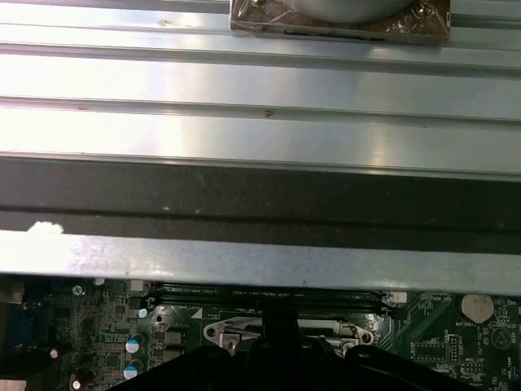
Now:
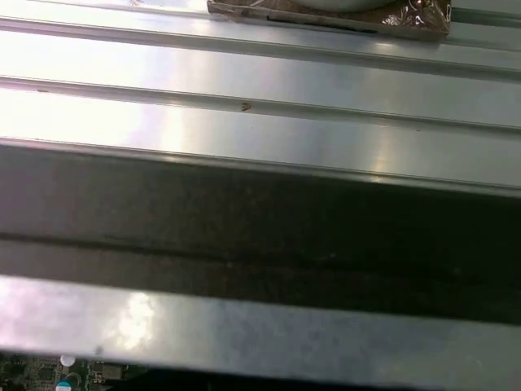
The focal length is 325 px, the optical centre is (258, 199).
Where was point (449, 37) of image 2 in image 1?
[450, 41]
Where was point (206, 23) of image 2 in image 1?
[228, 39]
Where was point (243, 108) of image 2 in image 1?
[266, 115]
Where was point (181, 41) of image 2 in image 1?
[206, 56]
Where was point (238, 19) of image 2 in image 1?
[258, 34]
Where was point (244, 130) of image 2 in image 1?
[268, 135]
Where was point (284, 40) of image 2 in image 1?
[298, 51]
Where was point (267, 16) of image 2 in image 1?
[284, 31]
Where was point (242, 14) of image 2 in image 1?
[261, 29]
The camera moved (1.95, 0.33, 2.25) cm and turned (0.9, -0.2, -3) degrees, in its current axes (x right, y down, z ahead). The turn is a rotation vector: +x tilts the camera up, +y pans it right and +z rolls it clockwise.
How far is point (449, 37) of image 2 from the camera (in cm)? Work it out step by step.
Match in image 1: (450, 41)
Lens distortion: small
Corrected for the turn = (450, 41) rotated by (-0.9, 0.2, 3) degrees = (458, 57)
Shift in y = 57 - 37 = 20 px
Pixels from centre = 57 - 199 = -142 px
Depth = (focal length * move down - pixels from centre * move ahead) / shift = (325 * 0.33 - (-142) * 2.25) / 20 = (107.25 - (-319.5)) / 20 = 426.75 / 20 = 21.3 cm
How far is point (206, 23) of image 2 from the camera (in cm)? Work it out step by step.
Match in image 1: (228, 39)
Lens distortion: small
Corrected for the turn = (228, 39) rotated by (-0.9, 0.2, 3) degrees = (238, 44)
Shift in x = 238 - 206 = 32 px
Pixels from centre = 238 - 258 = -20 px
Depth = (focal length * move right - pixels from centre * move ahead) / shift = (325 * 1.95 - (-20) * 2.25) / 32 = (633.75 - (-45)) / 32 = 678.75 / 32 = 21.2 cm
